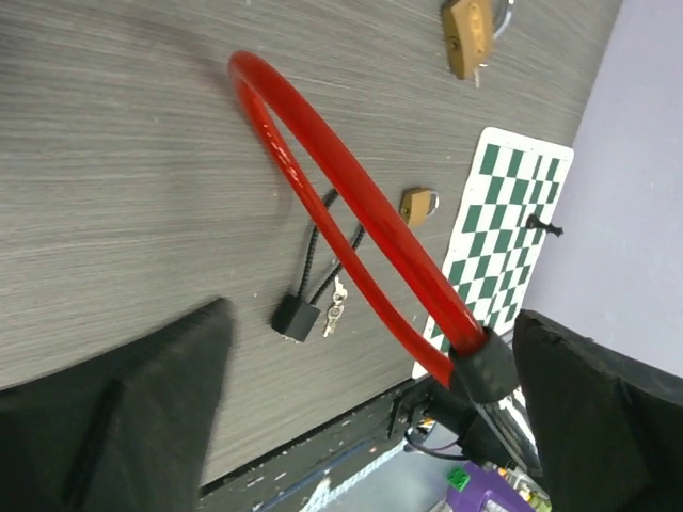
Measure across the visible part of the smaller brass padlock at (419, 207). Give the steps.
Physical size ≈ 3.7 cm
Edge pixels: (419, 188), (419, 224)
Size in pixels = 224 − 188 = 36 px
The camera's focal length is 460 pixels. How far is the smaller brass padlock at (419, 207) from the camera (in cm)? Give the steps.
Depth = focal length × physical size ÷ size in pixels = 460 × 3.7 ÷ 36 = 47.3 cm
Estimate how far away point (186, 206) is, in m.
0.279
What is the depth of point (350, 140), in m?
0.365
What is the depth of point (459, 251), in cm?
58.2
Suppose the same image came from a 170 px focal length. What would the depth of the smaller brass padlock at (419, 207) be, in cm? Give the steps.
Depth = focal length × physical size ÷ size in pixels = 170 × 3.7 ÷ 36 = 17.5 cm
